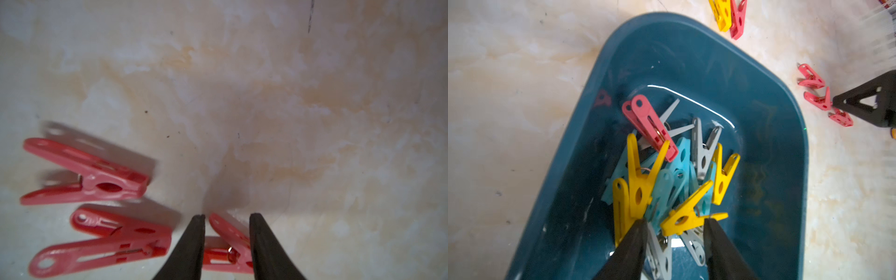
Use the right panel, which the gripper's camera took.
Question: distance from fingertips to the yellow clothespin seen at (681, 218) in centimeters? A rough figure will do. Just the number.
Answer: 3

